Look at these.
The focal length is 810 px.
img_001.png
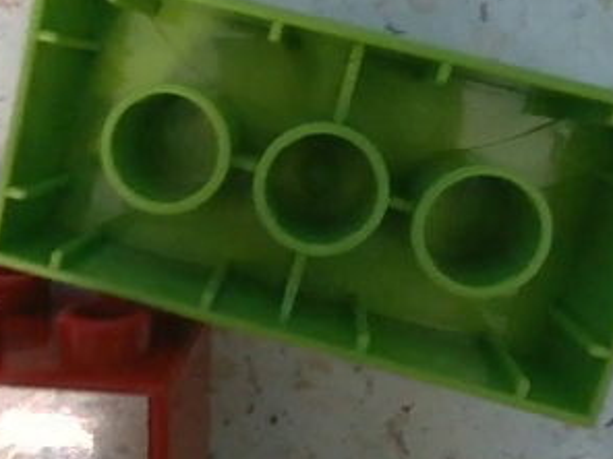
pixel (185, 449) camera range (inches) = 3.4
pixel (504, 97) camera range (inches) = 3.7
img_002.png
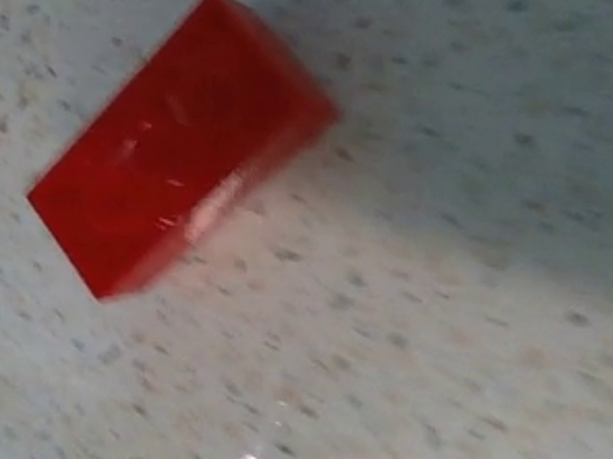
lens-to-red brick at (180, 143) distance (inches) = 6.4
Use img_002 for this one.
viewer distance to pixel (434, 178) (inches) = 6.7
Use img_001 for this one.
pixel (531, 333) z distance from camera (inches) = 3.8
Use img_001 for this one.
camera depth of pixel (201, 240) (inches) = 3.7
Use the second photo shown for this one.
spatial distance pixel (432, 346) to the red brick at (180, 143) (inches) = 2.6
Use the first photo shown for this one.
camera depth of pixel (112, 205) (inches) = 3.7
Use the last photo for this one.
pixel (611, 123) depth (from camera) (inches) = 6.3
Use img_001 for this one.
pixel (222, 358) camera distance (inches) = 4.2
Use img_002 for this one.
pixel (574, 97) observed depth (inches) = 6.3
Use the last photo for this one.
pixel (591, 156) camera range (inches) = 6.3
